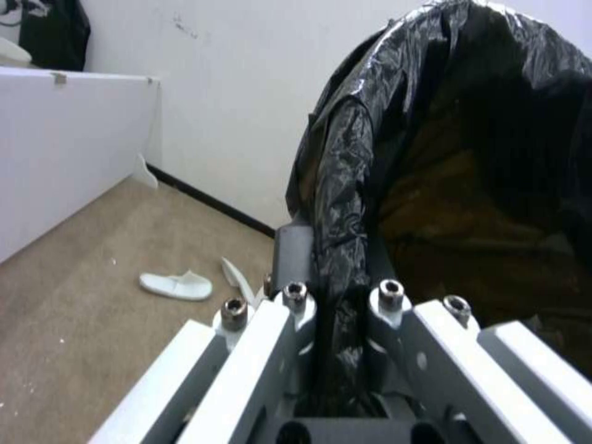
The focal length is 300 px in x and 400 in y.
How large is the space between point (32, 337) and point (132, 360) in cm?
22.8

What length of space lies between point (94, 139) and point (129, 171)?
471 millimetres

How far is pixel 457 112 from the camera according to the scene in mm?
175

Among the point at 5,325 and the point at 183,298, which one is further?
the point at 183,298

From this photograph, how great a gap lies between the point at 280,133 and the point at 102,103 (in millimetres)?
928

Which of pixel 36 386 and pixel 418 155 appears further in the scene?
pixel 36 386

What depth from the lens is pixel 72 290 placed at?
87.8 centimetres

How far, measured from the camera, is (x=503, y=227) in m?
0.193

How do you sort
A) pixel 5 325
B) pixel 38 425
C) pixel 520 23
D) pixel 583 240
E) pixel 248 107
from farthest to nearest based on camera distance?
1. pixel 248 107
2. pixel 5 325
3. pixel 38 425
4. pixel 583 240
5. pixel 520 23

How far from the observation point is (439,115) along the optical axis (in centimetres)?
17.3

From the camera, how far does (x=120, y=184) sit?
148.1 centimetres

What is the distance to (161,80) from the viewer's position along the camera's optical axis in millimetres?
1609

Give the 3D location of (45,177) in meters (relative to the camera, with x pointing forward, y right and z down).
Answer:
(0.876, -0.740, -0.093)

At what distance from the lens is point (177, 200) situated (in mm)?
1649

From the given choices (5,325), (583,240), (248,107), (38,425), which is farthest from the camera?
(248,107)

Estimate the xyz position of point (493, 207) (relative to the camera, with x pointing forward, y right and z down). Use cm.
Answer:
(19.4, 12.8, -0.6)

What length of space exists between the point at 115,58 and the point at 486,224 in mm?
1839

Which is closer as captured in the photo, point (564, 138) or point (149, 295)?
point (564, 138)

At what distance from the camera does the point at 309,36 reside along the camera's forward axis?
64.89 inches

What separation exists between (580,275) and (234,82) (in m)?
1.679

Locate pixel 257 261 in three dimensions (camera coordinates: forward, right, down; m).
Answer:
(1.583, -0.202, 0.165)

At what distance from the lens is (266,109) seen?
172.3 cm

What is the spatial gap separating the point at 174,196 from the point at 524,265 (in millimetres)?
1696
